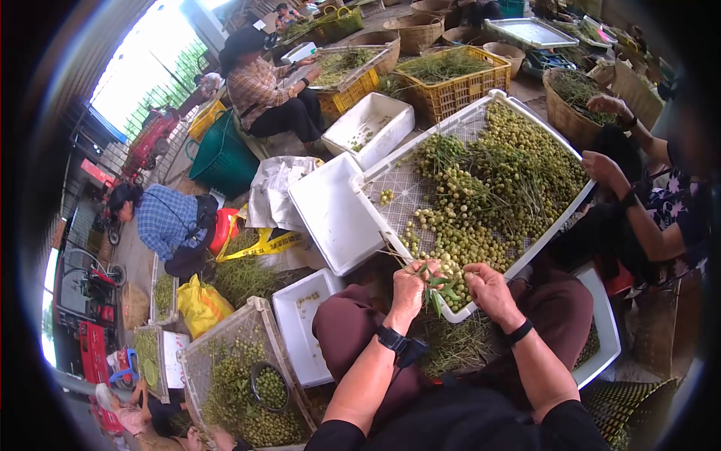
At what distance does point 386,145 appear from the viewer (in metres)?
1.16

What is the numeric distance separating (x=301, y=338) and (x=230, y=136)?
4.469 feet

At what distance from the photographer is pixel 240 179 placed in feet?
4.82

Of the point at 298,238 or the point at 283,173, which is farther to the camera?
the point at 298,238

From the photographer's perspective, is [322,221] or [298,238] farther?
[298,238]

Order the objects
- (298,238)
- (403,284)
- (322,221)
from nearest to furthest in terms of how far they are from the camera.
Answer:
1. (403,284)
2. (322,221)
3. (298,238)

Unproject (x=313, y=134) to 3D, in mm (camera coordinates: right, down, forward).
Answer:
(-377, -621, 1260)

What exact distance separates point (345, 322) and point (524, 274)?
2.404 feet

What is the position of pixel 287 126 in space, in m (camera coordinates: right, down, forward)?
(-0.559, -0.704, 1.261)

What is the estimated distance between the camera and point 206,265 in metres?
1.09

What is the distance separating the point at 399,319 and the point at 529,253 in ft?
1.46

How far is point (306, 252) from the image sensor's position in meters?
1.14

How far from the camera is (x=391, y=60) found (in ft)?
4.76

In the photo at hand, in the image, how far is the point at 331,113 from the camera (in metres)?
1.41

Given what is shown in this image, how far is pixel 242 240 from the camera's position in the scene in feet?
3.61

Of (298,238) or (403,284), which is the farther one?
(298,238)

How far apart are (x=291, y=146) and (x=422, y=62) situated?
1083 mm

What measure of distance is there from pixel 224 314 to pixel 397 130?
1.35m

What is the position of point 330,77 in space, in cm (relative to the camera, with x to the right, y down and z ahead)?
(-28.9, -103.3, 120.8)

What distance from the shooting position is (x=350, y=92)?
4.275 ft

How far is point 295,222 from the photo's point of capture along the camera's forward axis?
3.564ft

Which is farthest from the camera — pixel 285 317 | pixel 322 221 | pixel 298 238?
pixel 298 238

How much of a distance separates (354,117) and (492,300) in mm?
1234
